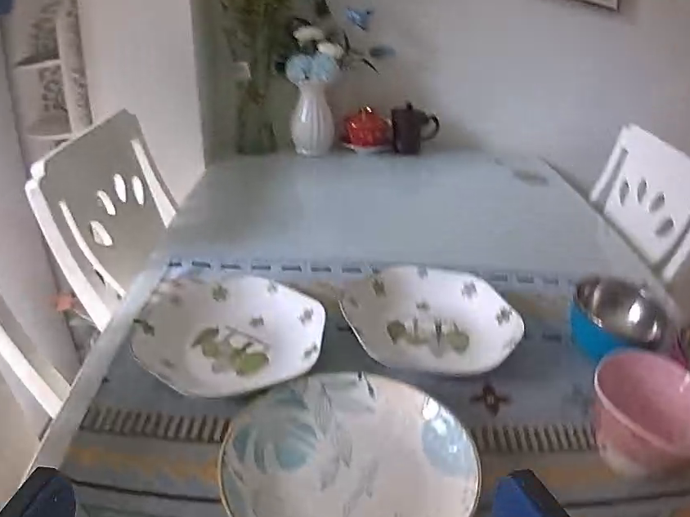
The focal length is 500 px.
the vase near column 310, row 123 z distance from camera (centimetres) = 98.5
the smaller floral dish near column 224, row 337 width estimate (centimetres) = 18.8
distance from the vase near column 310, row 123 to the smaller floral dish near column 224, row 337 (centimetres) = 64.7
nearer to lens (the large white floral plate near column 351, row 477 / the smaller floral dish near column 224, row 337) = large white floral plate
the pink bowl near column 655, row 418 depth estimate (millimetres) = 385
